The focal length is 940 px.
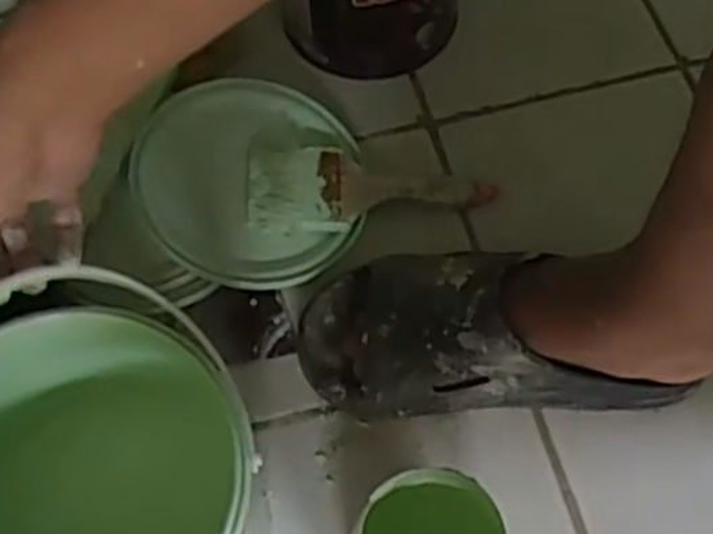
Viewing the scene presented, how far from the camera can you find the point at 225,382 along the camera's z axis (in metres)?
0.463

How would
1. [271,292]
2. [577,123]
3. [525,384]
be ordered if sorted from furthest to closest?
[577,123], [271,292], [525,384]

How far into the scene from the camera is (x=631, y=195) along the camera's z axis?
72.9cm

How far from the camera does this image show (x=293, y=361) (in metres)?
0.662

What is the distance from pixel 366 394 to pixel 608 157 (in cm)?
28.2

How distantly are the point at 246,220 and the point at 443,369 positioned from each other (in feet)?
0.625

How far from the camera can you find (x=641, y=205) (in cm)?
72.7

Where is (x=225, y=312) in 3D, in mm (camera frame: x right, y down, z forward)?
(-94, 33, 672)

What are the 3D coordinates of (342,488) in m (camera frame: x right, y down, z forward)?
(-0.009, 0.146, 0.620)

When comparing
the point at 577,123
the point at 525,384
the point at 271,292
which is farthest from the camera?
the point at 577,123

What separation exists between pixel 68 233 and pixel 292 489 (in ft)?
0.778

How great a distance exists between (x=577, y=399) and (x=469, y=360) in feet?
0.307

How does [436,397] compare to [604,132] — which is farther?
[604,132]

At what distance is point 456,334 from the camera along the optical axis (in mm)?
588

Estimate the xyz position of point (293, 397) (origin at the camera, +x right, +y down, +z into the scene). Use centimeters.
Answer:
(-4.4, 9.1, 65.1)

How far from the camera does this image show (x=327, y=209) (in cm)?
69.2

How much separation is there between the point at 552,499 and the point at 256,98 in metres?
0.368

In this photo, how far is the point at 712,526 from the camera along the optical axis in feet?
2.037

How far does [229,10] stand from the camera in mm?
365

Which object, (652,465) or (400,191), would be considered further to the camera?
(400,191)

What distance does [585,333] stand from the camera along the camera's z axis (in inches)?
22.44

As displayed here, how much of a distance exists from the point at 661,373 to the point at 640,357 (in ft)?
0.096

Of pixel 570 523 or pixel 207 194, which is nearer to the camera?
pixel 570 523
